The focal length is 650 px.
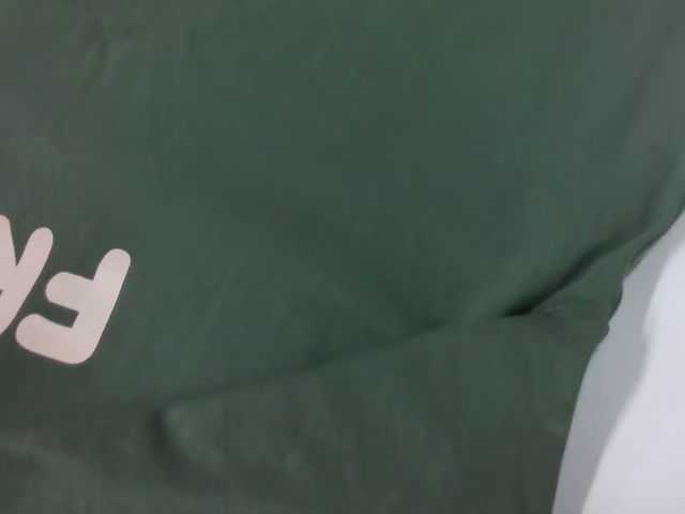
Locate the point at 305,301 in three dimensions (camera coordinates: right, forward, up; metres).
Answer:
(-0.016, 0.236, -0.016)

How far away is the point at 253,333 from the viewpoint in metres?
0.236

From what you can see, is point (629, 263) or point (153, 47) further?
point (153, 47)

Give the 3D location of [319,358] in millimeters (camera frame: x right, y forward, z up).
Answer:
(-10, 227, -35)

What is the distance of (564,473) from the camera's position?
0.663 feet

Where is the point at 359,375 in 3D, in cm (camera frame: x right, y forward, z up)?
(0.4, 22.0, -4.0)

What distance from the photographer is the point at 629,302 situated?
219 mm

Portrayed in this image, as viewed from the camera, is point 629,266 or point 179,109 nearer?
point 629,266

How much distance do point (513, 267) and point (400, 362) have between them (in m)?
0.052

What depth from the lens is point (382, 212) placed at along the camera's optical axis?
24.4cm

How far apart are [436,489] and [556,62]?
0.545ft

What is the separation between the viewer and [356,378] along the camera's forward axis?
22.0 cm

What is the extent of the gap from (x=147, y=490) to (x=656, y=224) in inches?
7.69

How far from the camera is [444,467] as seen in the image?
20.4cm

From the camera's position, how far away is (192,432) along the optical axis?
0.226m

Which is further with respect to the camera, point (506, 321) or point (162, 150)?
point (162, 150)

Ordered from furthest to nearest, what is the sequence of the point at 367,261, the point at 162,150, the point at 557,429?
the point at 162,150 > the point at 367,261 > the point at 557,429

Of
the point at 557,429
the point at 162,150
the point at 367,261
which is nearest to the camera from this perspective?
the point at 557,429

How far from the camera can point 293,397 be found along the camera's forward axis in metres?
0.223

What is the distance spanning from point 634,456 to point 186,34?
24.6cm

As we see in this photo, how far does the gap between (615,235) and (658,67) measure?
2.82 inches

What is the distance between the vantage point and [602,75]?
24.9 cm

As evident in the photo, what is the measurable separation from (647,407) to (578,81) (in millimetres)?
122
